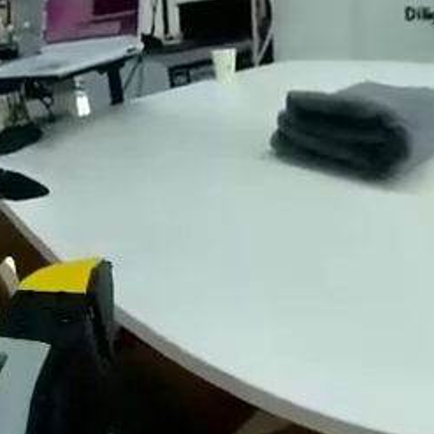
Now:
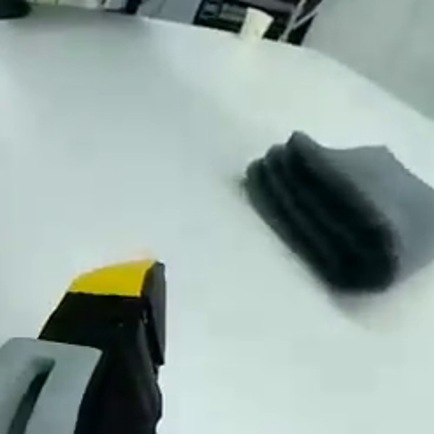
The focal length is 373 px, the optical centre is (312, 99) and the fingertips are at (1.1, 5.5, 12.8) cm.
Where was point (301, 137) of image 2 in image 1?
[294, 94]
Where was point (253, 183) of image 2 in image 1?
[281, 149]
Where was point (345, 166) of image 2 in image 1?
[335, 94]
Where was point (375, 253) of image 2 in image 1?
[390, 137]
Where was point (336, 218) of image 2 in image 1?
[350, 130]
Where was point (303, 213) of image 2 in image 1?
[325, 143]
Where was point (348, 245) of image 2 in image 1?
[369, 144]
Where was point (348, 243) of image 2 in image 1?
[369, 143]
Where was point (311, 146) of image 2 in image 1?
[304, 95]
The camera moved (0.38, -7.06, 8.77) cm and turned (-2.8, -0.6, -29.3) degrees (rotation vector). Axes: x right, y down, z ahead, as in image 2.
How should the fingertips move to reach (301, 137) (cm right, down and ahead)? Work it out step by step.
In image 1: (294, 94)
Lens distortion: small
Without the rotation = (294, 94) rotated by (2.8, 0.6, 29.3) degrees = (307, 69)
Shift in y = 69 − 137 = -68 px
Pixels from centre = 69 − 99 = -30 px
Depth = (focal length × move down − pixels from centre × move ahead) / shift = (373 × (-7.06) − (-30) × 8.77) / (-68) = (-2633.38 − (-263.1)) / (-68) = -2370.28 / (-68) = 34.9 cm
Right of the camera = (x − centre x) × depth / focal length = (301 − 312) × 34.9 / 373 = -1.0 cm
Down from the camera = (y − centre y) × depth / focal length = (137 − 99) × 34.9 / 373 = 3.6 cm
Offset = (right, down, depth) − fingertips = (-1.0, 3.6, 34.9) − (1.1, 5.5, 12.8) = (-2.1, -1.9, 22.1) cm
Would the fingertips close on that exact spot? no
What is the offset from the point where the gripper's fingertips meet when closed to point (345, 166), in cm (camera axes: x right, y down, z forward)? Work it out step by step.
In image 1: (335, 94)
Lens distortion: small
Without the rotation = (335, 94) rotated by (2.8, 0.6, 29.3) degrees = (343, 89)
Shift in y = 89 − 166 = -77 px
Pixels from centre = 89 − 99 = -10 px
Depth = (focal length × move down − pixels from centre × move ahead) / shift = (373 × (-7.06) − (-10) × 8.77) / (-77) = (-2633.38 − (-87.7)) / (-77) = -2545.68 / (-77) = 33.1 cm
Right of the camera = (x − centre x) × depth / focal length = (345 − 312) × 33.1 / 373 = 2.9 cm
Down from the camera = (y − centre y) × depth / focal length = (166 − 99) × 33.1 / 373 = 5.9 cm
Offset = (right, down, depth) − fingertips = (2.9, 5.9, 33.1) − (1.1, 5.5, 12.8) = (1.8, 0.4, 20.3) cm
Would the fingertips close on that exact spot? no
